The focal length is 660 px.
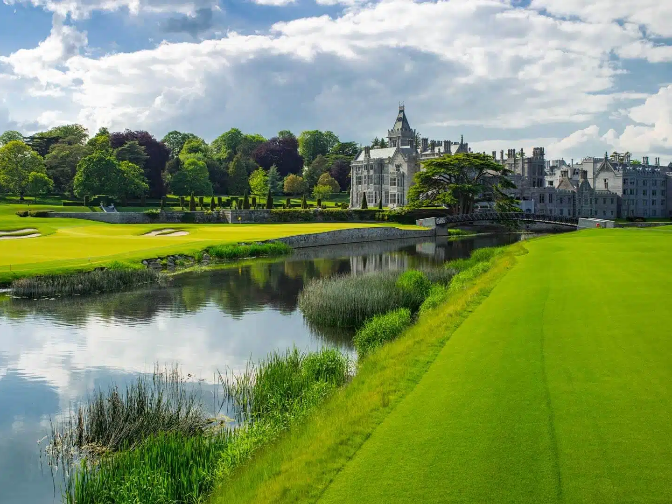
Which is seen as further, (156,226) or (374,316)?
(156,226)

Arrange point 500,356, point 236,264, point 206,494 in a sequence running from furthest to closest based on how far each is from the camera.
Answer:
point 236,264, point 500,356, point 206,494

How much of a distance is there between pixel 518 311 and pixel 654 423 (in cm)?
696

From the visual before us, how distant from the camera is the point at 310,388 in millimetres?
11625

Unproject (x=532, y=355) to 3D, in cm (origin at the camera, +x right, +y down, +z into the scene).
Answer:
(288, 153, 973)

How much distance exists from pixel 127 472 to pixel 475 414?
430cm

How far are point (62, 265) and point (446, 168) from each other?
5381 centimetres

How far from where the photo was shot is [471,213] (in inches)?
2867

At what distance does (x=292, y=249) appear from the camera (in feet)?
152

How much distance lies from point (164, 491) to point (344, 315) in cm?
1183

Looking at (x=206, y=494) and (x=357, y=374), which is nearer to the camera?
(x=206, y=494)

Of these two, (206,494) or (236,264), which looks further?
(236,264)

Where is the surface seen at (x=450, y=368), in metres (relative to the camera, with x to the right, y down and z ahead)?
(1.64, 1.68, 9.48)

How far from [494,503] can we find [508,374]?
360 centimetres

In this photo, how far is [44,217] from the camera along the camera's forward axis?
5763 centimetres

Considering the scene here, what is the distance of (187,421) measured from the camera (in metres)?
10.1

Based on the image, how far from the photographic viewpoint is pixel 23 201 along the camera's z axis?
75.4 metres

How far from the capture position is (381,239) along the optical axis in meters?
59.7

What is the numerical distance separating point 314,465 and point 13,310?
17.4 meters

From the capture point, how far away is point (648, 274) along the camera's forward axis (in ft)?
61.4

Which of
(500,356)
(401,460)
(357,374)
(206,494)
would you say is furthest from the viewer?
(357,374)

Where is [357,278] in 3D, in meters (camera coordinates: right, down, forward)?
(0.80, 0.99, 24.73)

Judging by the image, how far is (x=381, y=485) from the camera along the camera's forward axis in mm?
5867
